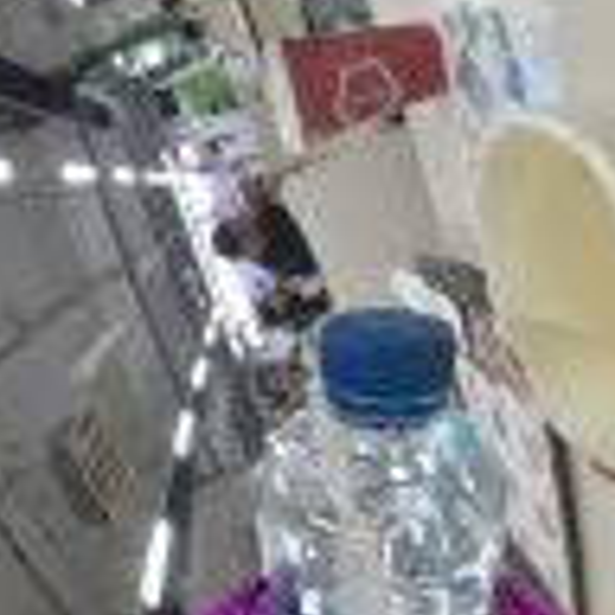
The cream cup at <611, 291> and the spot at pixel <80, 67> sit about 7.27 m from each other.
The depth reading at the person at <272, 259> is 2.83 m.
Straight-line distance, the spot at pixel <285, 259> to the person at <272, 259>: 0.07 m.
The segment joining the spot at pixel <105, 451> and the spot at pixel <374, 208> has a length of 4.33 m.
